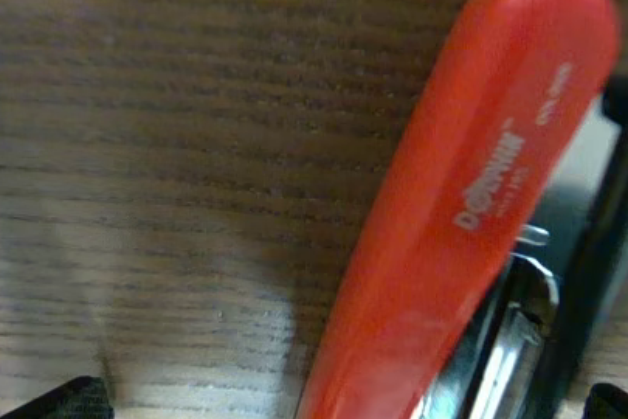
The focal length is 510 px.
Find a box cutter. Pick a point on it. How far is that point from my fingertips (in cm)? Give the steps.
Where the fingertips would meet: pixel (335, 408), depth ~ 9.5 cm
Box cutter: pixel (458, 332), depth ~ 7.3 cm
Ahead = object depth - fingertip depth = 7.3 - 9.5 = -2.2 cm
Right of the fingertips ~ 1.8 cm
Down from the fingertips ~ -1.9 cm
Straight-line distance = sqrt(ahead**2 + right**2 + down**2) = sqrt((-2.2)**2 + 1.8**2 + (-1.9)**2) = 3.4 cm
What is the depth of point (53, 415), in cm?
8.0
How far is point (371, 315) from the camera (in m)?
0.072
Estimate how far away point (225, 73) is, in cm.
7.8
